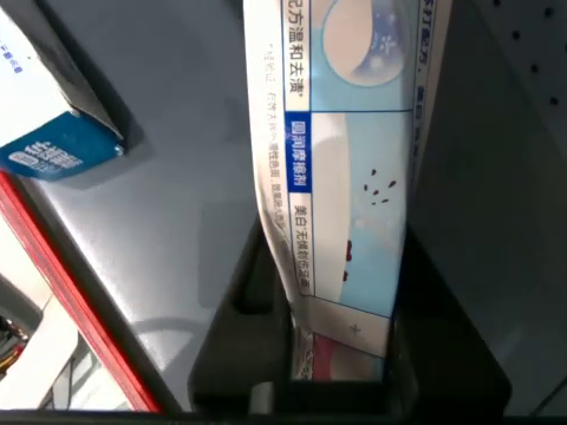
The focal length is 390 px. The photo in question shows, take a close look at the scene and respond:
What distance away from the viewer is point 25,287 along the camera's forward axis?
0.76m

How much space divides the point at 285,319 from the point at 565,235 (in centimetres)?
26.0

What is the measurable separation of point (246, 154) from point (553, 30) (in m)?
0.20

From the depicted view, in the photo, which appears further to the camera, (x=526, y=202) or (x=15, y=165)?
(x=526, y=202)

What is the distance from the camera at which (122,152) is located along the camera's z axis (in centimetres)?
19.6

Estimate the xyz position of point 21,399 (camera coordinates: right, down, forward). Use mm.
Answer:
(-511, 367, 783)

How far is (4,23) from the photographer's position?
0.483ft

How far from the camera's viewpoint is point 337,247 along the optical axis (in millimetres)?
75

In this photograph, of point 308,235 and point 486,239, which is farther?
point 486,239

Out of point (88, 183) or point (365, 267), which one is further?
point (88, 183)

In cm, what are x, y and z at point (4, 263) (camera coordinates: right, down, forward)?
(-52.6, 9.7, 75.5)

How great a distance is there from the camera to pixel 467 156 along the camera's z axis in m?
0.25

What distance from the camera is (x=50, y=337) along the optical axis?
30.49 inches

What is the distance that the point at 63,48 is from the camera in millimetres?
193

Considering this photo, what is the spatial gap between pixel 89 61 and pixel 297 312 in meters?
0.18

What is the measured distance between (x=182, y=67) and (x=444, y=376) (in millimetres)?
194

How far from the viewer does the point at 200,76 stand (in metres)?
0.21
